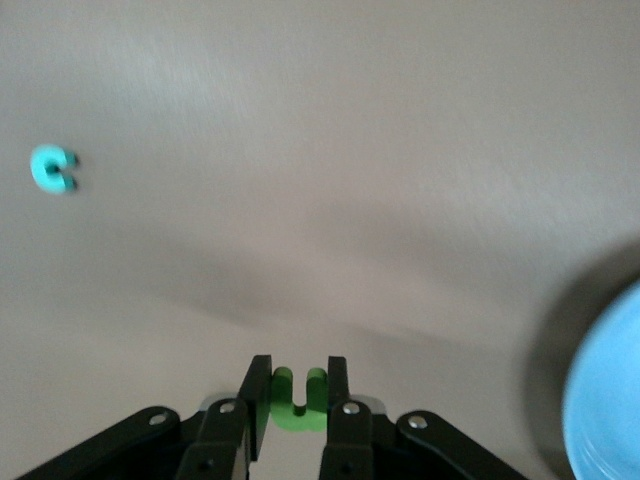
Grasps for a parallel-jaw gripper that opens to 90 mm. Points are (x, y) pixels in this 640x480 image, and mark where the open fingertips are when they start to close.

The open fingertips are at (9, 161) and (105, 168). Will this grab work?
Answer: Yes

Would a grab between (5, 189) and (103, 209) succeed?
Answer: No

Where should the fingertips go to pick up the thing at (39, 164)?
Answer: [[29, 181], [85, 152]]

